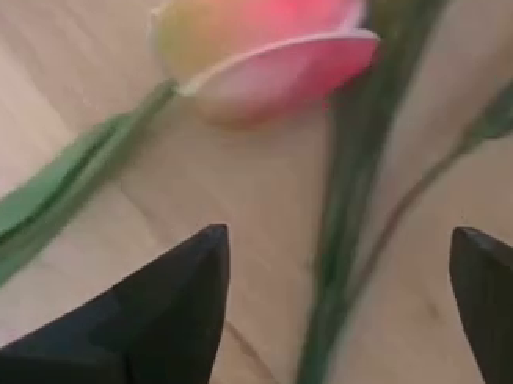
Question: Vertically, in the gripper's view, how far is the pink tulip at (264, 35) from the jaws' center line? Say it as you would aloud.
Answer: up: forty-three millimetres

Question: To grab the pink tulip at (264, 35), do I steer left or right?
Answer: left

